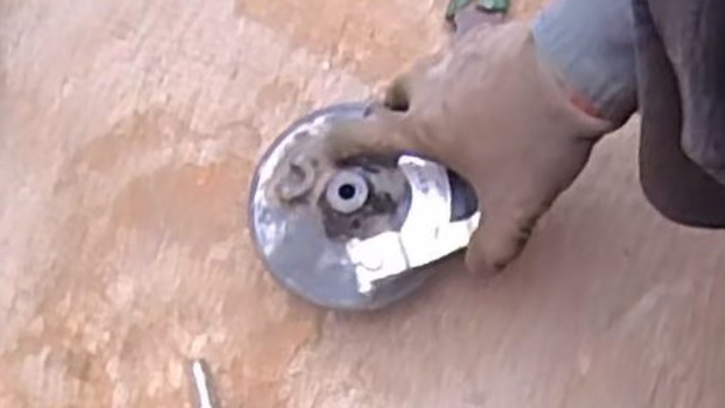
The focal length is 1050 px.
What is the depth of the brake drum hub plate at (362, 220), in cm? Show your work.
Edges: (265, 150), (423, 280)
True size ≈ 12.2 cm
Size in pixels = √((423 - 265)² + (280 - 150)²) = 205 px
Distance from the camera = focal length × true size / size in pixels = 1050 × 12.2 / 205 = 62.5 cm
